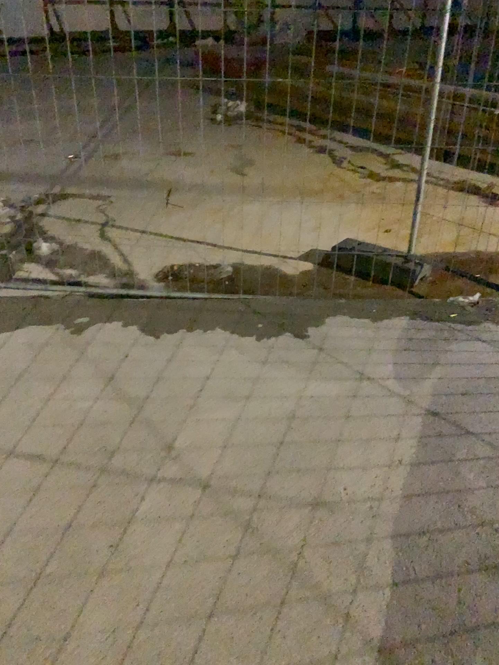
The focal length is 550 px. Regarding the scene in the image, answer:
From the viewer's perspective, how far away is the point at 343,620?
1.47 m

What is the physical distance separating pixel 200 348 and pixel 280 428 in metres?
0.72

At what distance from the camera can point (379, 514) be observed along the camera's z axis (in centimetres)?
178

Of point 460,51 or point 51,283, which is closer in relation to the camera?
point 460,51

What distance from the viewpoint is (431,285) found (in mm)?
3343

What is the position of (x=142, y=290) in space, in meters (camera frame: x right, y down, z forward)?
(-0.64, -0.25, 3.31)

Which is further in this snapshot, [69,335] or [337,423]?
[69,335]

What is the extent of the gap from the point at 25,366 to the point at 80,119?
127cm

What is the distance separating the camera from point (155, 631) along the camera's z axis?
147 cm

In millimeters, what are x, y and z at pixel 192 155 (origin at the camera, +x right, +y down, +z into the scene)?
(-300, -926, 2880)

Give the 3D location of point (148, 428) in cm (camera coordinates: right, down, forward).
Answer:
(-40, 38, 220)

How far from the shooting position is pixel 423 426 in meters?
2.16

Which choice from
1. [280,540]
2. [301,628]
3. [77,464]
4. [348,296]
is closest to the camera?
[301,628]

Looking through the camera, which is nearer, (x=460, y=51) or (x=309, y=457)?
(x=309, y=457)

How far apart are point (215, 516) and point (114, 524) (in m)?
0.33

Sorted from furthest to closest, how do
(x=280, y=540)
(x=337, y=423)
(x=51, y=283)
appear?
(x=51, y=283)
(x=337, y=423)
(x=280, y=540)

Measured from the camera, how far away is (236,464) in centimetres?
201

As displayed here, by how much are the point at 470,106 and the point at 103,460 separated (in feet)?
8.55

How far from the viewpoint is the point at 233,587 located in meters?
1.57

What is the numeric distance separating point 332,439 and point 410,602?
0.70 meters

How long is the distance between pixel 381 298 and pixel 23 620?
2381 mm

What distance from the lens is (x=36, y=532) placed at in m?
1.77

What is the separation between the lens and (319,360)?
2.60 meters
